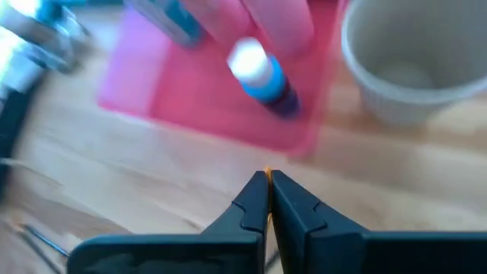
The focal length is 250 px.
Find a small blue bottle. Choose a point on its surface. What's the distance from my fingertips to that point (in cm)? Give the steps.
Where the fingertips would meet: pixel (272, 178), depth: about 10.9 cm
Small blue bottle: pixel (256, 68), depth: about 16.8 cm
Ahead = object depth - fingertip depth = 16.8 - 10.9 = 5.9 cm
Right of the fingertips: about -0.5 cm
Down from the fingertips: about -6.5 cm
Distance = sqrt(ahead^2 + right^2 + down^2) = sqrt(5.9^2 + (-0.5)^2 + (-6.5)^2) = 8.8 cm
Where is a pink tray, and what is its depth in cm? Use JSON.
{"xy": [171, 84], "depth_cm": 33.4}
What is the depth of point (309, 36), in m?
0.249
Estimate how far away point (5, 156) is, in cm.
45.0
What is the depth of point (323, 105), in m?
0.245
